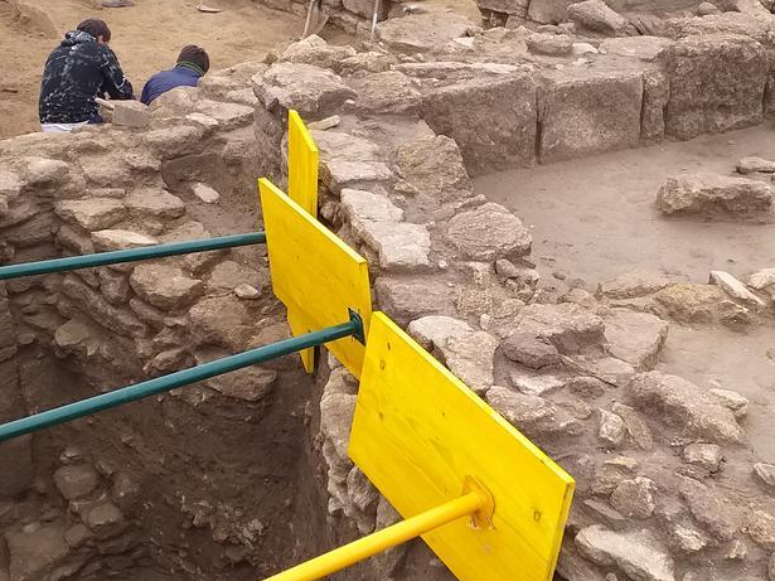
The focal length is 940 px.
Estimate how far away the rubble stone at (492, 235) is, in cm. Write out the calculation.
Endpoints: (442, 236), (529, 229)
Physical span ≈ 31.7 cm
Span in the image = √((529 - 442)² + (236 - 229)²) = 87 px
Depth = focal length · physical span / span in the image = 940 · 31.7 / 87 = 342.5 cm
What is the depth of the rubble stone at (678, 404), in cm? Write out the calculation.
Endpoints: (631, 378), (743, 440)
Physical span ≈ 35.8 cm
Span in the image = √((743 - 631)² + (440 - 378)²) = 128 px
Depth = focal length · physical span / span in the image = 940 · 35.8 / 128 = 262.9 cm
